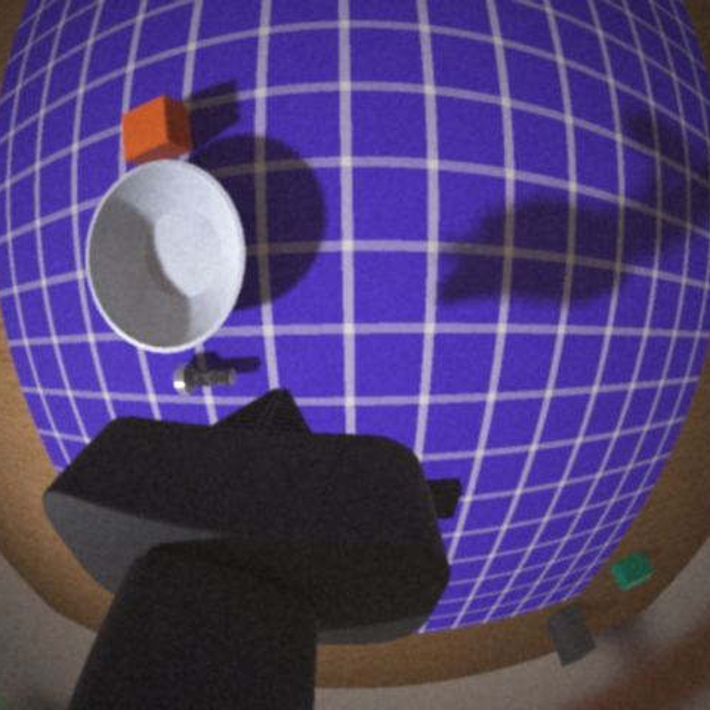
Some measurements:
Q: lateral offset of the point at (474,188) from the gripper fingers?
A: 11.0 cm right
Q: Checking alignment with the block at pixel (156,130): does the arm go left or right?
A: left
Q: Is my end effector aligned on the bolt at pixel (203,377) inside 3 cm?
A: no
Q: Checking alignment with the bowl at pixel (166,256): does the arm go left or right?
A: left
